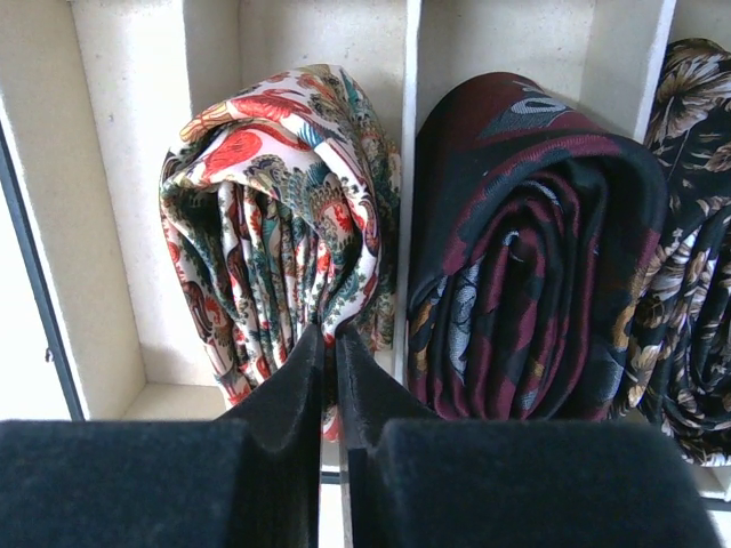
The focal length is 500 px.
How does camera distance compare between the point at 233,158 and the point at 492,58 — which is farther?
the point at 492,58

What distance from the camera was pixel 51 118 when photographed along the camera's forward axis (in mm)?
154

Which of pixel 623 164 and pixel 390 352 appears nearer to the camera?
pixel 623 164

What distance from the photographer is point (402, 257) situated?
134mm

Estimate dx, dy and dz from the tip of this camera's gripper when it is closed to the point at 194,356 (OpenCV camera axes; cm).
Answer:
(-6.6, 2.0, 6.9)

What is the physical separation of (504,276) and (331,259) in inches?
1.84

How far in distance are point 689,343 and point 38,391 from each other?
27.7cm

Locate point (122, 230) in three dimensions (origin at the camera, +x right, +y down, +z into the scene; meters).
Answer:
(-0.098, -0.018, 0.195)

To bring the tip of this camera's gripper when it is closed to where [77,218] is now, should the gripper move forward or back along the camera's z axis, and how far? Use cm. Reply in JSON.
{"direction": "forward", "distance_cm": 2.0}

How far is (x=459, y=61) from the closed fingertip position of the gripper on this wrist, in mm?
98

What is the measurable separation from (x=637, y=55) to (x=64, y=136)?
174 millimetres

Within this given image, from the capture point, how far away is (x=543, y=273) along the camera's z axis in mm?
127

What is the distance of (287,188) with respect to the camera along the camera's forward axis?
0.109 meters

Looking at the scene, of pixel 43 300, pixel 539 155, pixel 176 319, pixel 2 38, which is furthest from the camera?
pixel 176 319

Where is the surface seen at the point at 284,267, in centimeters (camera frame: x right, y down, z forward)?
(-2.1, -0.2, 13.0)

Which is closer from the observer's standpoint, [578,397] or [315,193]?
[315,193]

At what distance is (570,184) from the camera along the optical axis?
0.126 meters

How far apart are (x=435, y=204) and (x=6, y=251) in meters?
0.193

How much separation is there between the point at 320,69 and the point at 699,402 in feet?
0.479

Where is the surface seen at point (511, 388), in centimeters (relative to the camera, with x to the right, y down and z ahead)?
(4.1, 3.2, 14.1)

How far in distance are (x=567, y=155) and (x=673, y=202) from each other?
42 mm

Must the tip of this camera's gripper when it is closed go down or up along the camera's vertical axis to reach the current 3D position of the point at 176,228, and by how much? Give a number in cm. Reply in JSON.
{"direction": "up", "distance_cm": 2.9}

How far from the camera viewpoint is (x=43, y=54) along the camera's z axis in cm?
15.0

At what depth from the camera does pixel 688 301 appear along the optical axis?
0.131 meters

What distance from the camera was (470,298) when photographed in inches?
5.38

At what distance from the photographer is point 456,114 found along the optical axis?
5.90 inches

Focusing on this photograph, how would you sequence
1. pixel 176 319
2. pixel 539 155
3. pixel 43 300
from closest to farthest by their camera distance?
1. pixel 539 155
2. pixel 43 300
3. pixel 176 319
